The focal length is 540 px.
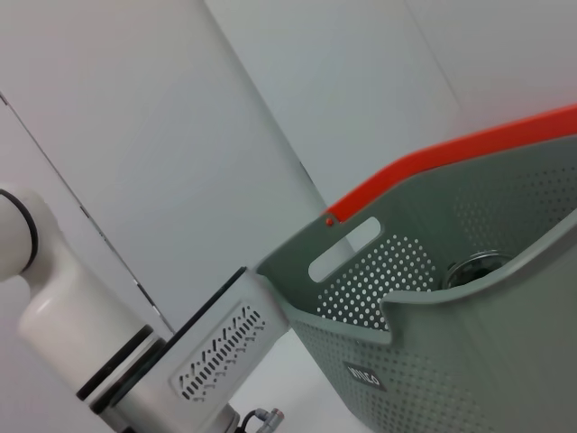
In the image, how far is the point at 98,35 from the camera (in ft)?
2.70

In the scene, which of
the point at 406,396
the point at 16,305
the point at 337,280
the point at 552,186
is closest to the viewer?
the point at 406,396

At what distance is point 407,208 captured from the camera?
649mm

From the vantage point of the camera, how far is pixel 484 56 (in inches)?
21.81

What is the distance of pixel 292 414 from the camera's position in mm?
665

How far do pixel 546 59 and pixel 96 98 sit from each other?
2.010 feet

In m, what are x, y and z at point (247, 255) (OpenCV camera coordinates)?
(-0.076, 0.059, 0.898)

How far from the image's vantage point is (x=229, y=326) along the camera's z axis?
0.46m

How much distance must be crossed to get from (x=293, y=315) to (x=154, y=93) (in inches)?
19.83

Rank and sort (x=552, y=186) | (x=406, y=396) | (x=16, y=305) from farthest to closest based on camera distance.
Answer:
(x=16, y=305)
(x=552, y=186)
(x=406, y=396)

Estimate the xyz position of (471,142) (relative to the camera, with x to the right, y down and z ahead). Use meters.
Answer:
(0.182, -0.079, 0.561)

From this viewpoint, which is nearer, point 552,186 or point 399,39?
point 552,186

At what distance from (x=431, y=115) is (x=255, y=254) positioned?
15.09 inches

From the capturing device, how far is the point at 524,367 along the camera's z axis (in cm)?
29.9

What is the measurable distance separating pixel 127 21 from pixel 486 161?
58.5 centimetres

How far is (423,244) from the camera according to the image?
65.7cm

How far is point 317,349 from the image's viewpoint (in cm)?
50.3

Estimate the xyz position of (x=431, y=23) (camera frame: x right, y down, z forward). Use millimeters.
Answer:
(147, -210, 587)

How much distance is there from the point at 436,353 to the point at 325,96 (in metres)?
0.54

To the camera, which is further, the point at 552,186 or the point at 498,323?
the point at 552,186

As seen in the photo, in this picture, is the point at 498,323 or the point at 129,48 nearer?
the point at 498,323

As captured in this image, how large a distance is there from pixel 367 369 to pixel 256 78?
62.8 centimetres

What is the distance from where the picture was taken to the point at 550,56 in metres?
0.50
